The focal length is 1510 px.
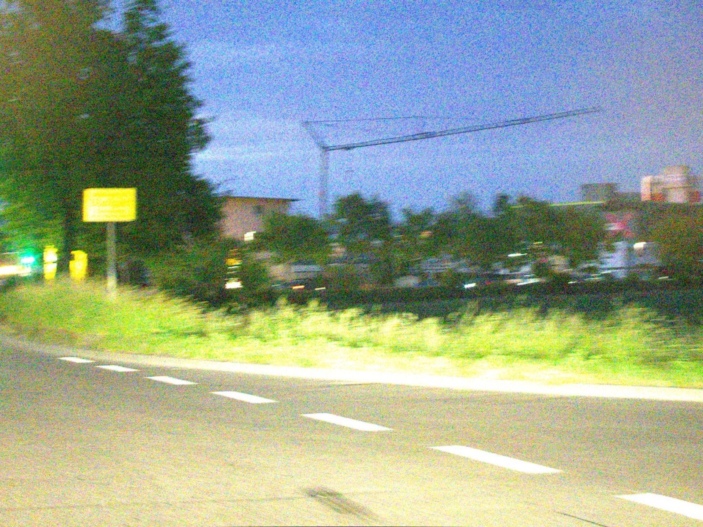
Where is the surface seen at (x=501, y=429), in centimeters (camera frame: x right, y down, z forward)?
(129, 142, 1301)

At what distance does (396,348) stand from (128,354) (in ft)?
16.9

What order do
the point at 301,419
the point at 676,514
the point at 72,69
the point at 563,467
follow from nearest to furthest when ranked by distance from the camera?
the point at 676,514, the point at 563,467, the point at 301,419, the point at 72,69

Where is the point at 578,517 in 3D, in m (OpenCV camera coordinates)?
(1.27, 1.41, 8.44)

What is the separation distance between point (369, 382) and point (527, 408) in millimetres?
3911

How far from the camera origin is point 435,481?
33.0 ft

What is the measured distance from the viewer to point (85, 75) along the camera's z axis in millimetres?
43692

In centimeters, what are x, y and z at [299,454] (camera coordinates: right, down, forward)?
(-40, 145, 1151)

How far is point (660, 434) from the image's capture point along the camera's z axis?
12.5m

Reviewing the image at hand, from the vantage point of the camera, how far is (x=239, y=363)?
20.8 metres

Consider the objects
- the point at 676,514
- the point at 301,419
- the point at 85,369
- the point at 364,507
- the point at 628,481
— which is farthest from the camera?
the point at 85,369

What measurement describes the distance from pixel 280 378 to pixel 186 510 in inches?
413

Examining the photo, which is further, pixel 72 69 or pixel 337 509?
pixel 72 69

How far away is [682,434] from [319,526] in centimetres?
499

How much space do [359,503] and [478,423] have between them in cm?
459

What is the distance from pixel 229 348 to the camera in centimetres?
2170

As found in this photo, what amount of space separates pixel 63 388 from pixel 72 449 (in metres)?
6.35

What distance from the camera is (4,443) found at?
1255 centimetres

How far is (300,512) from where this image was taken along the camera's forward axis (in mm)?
8944

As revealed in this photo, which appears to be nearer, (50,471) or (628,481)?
(628,481)

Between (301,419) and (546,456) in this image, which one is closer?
(546,456)

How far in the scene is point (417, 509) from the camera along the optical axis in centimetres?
894

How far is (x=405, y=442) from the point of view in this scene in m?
12.3
